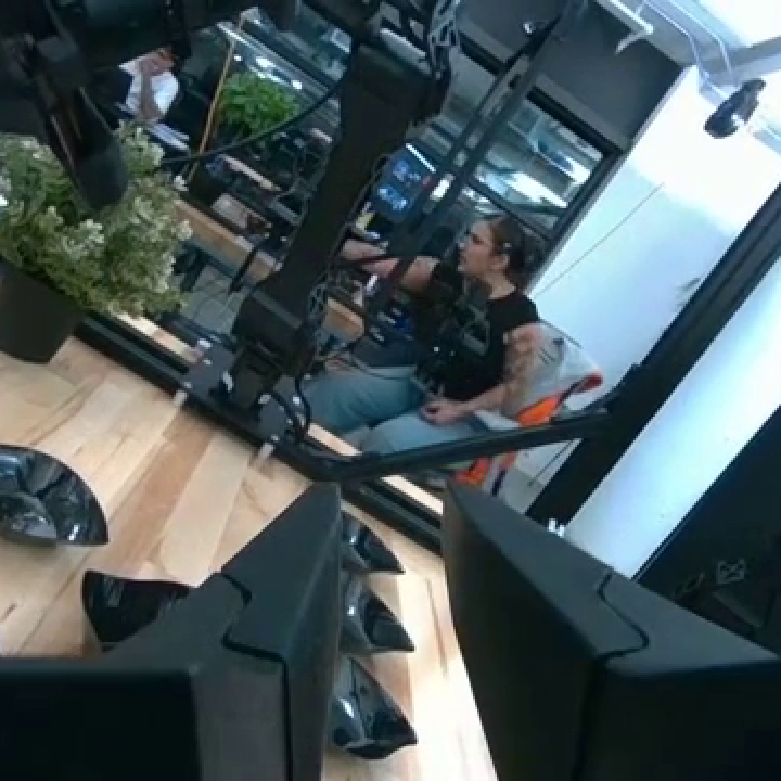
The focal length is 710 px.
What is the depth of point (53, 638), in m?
0.376
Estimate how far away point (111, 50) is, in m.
0.333
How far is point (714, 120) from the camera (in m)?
3.581
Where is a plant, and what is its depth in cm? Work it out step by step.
Location: (257, 105)
Edge pixels: (219, 119), (283, 87)
Size in the image = sqrt((283 - 219)^2 + (119 - 87)^2) = 72 px
Actual size: about 20.7 cm
Distance = focal length * actual size / size in the image = 710 * 20.7 / 72 = 204.1 cm
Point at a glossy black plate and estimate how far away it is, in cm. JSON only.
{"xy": [367, 725], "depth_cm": 42.3}
